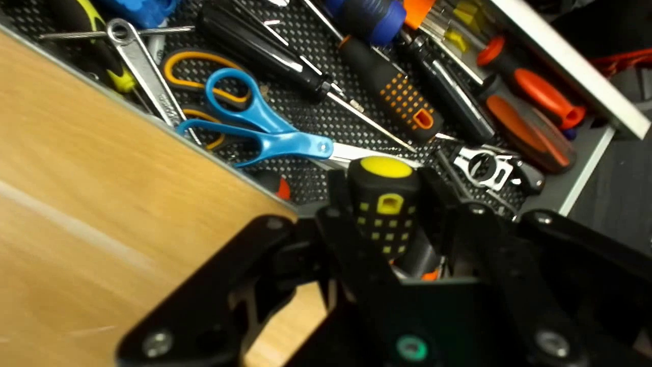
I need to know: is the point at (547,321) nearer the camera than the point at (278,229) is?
yes
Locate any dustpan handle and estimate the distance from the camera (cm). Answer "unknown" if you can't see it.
unknown
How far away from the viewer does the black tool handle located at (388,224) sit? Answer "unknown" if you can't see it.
about 15.4 centimeters
